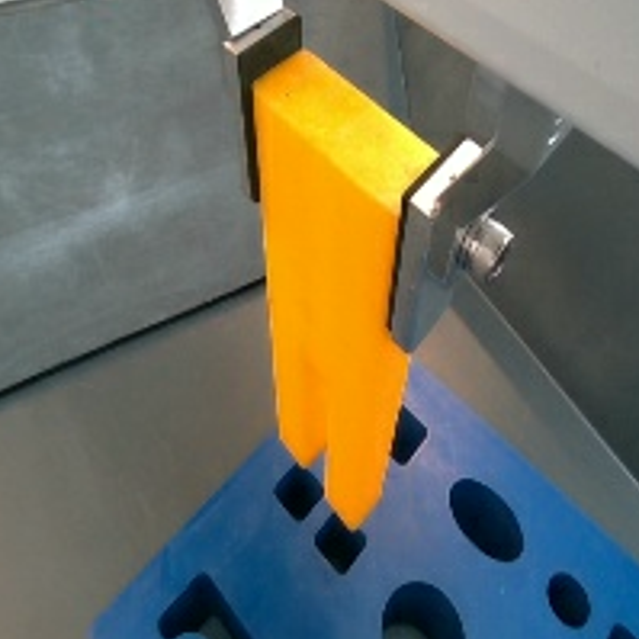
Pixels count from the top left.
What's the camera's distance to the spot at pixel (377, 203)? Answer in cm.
approximately 12.0 cm
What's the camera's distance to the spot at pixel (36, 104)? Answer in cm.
approximately 38.4 cm
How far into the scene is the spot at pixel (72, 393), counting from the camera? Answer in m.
approximately 0.377 m
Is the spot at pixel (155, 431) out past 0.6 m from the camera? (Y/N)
N
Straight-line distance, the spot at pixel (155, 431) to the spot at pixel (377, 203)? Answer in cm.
approximately 28.9 cm
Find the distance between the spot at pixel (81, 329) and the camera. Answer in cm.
approximately 38.8 cm
